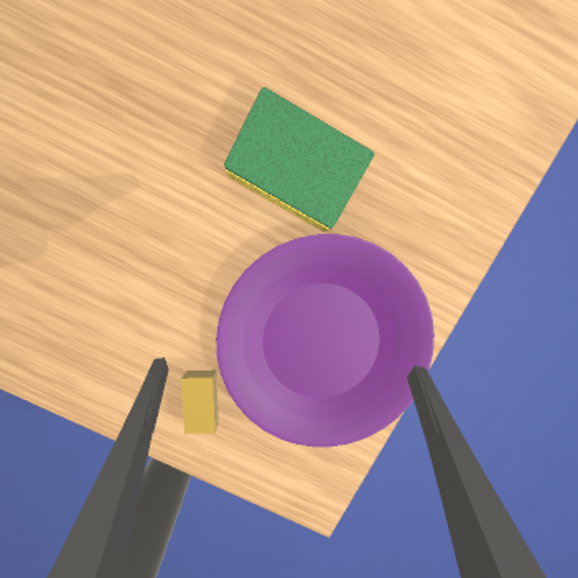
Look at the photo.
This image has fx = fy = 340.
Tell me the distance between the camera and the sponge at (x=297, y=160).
Approx. 26.7 cm.

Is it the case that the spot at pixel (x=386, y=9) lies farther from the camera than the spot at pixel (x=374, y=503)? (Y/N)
N.

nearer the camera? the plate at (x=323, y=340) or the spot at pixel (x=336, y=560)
The plate at (x=323, y=340).

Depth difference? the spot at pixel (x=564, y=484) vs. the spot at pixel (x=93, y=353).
Approx. 76.3 cm.

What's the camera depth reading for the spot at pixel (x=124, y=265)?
Approx. 28.4 cm.

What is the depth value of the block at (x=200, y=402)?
Approx. 26.9 cm.

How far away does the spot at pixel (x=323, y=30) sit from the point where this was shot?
Approx. 29.4 cm.

